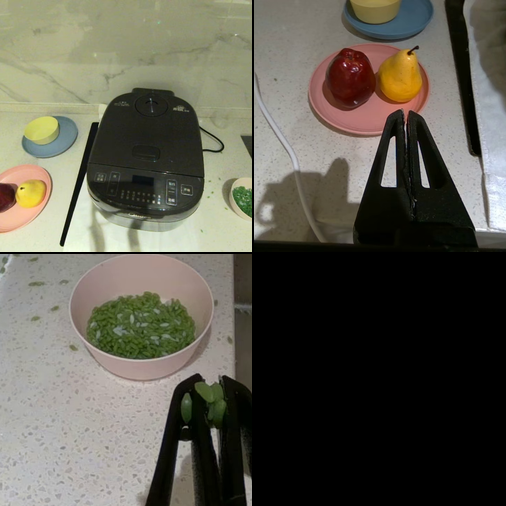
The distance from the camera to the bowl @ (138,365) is 32 cm.
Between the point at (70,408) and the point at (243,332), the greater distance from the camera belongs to the point at (243,332).
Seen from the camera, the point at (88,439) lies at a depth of 32 cm.
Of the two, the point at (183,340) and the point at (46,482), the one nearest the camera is the point at (46,482).
